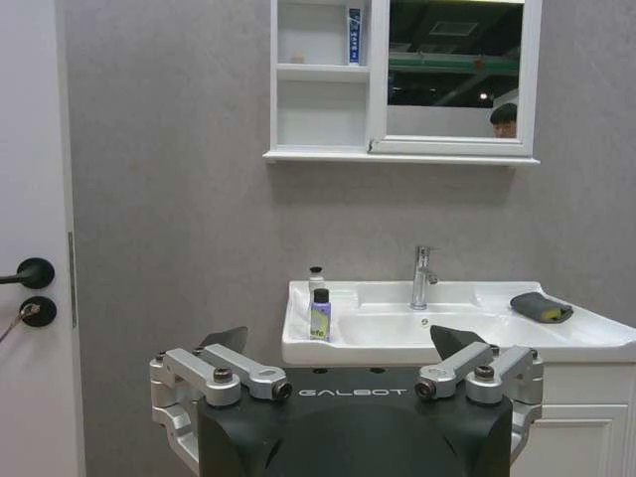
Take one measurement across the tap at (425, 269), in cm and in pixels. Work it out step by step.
True size ≈ 19.1 cm
Edge pixels: (422, 309), (428, 246)
Apparent size = √((428 − 422)² + (309 − 246)²) = 63 px
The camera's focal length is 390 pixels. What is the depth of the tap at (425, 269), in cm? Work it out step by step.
Distance from the camera = focal length × true size ÷ apparent size = 390 × 19.1 ÷ 63 = 118.2 cm
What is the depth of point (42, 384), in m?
0.67
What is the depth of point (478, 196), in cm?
122.6
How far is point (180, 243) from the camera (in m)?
1.19
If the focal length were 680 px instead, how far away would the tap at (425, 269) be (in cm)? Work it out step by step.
Distance from the camera = focal length × true size ÷ apparent size = 680 × 19.1 ÷ 63 = 206.2 cm
